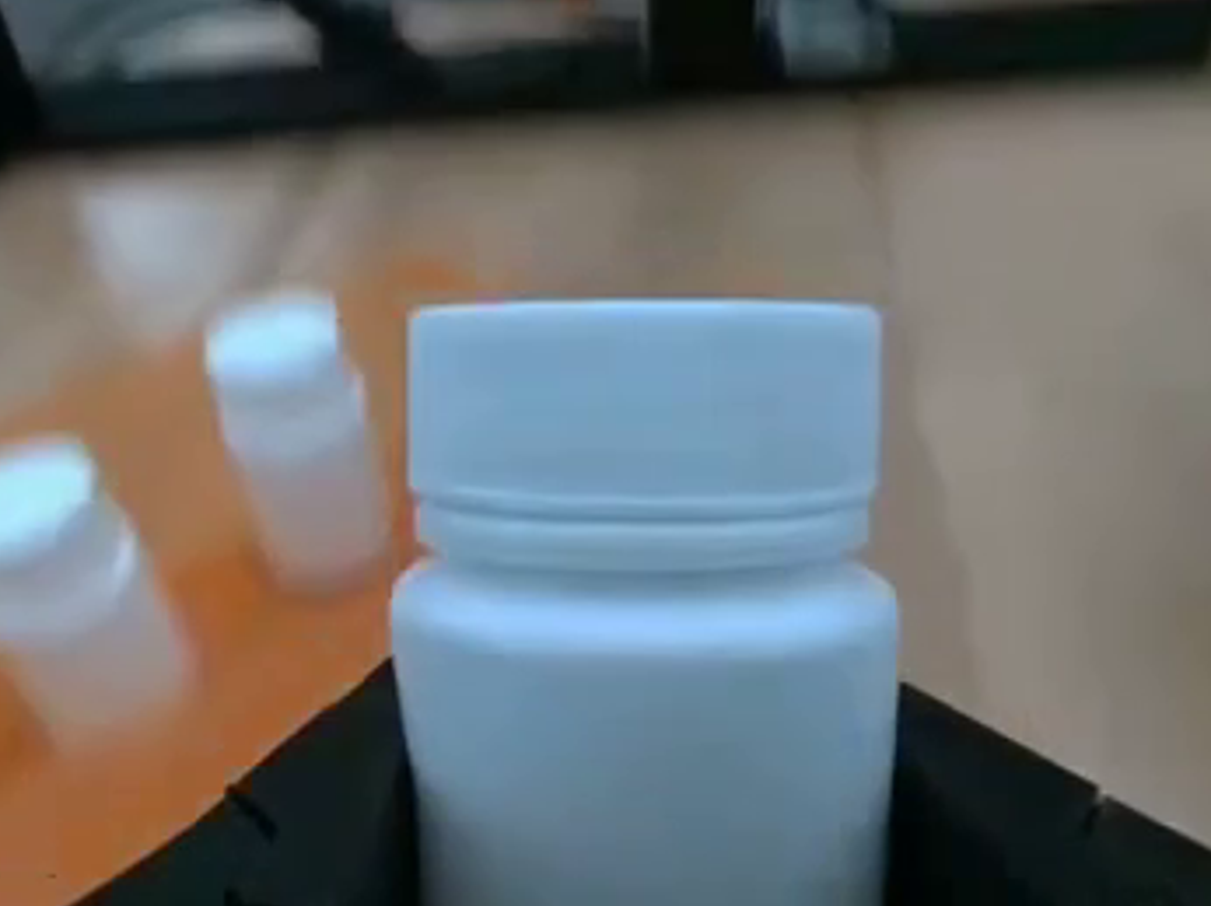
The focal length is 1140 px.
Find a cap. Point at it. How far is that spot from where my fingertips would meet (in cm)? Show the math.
Where the fingertips would meet: at (618, 697), depth: about 10.9 cm
Cap: at (617, 414), depth: about 7.3 cm
Ahead = object depth - fingertip depth = 7.3 - 10.9 = -3.6 cm
Right of the fingertips: about -0.4 cm
Down from the fingertips: about -2.4 cm
Total distance = sqrt(ahead^2 + right^2 + down^2) = sqrt((-3.6)^2 + (-0.4)^2 + (-2.4)^2) = 4.3 cm
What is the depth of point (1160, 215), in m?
0.402
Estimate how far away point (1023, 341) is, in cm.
35.7
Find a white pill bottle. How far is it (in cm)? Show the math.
Position in the image: (649, 620)
Opposite edges: (404, 715), (894, 715)
Apparent size = 894 - 404 = 490 px
True size: about 3.4 cm
Distance from the camera = focal length * true size / apparent size = 1140 * 3.4 / 490 = 7.9 cm
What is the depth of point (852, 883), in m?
0.078
